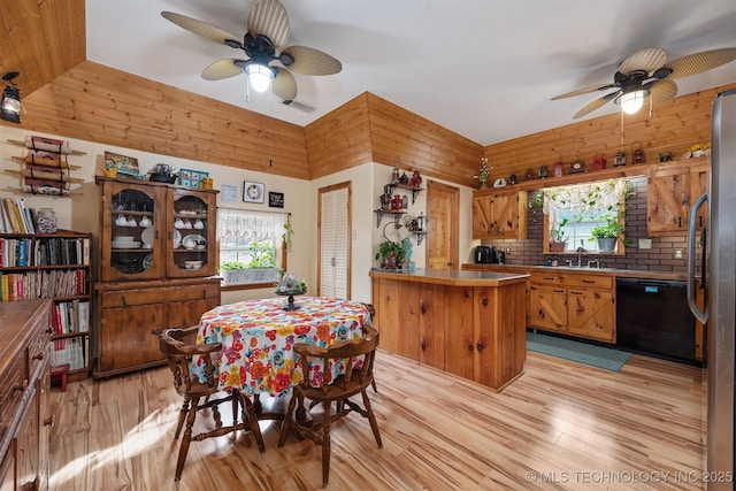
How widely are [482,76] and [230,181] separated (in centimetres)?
331

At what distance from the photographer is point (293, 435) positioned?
7.13ft

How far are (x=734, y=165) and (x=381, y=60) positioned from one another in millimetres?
2550

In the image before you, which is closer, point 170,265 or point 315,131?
point 170,265

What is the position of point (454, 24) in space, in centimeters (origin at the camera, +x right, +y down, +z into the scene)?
(69, -175, 243)

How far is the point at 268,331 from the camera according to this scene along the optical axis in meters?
1.87

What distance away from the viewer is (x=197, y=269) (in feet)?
11.6

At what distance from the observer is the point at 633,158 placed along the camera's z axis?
4.11 m

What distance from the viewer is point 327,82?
3.28 meters

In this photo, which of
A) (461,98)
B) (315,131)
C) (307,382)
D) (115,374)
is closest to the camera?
(307,382)

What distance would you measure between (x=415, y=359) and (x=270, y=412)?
169 cm

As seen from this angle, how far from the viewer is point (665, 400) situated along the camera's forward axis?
2635 millimetres

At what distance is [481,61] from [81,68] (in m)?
3.74

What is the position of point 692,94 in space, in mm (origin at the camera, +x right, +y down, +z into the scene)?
(3725, -1727, 3527)

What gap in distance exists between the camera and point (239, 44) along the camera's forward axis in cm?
218

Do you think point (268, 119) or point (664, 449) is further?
point (268, 119)

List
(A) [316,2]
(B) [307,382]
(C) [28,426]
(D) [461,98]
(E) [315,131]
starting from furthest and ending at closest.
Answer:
(E) [315,131]
(D) [461,98]
(A) [316,2]
(B) [307,382]
(C) [28,426]

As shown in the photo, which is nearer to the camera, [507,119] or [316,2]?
[316,2]

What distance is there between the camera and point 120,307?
3016 mm

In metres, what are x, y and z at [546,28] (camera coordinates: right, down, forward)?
(1.43, -1.74, 2.46)

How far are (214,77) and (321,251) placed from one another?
108 inches

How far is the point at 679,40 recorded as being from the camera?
8.55ft

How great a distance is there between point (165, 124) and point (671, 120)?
5.99 metres
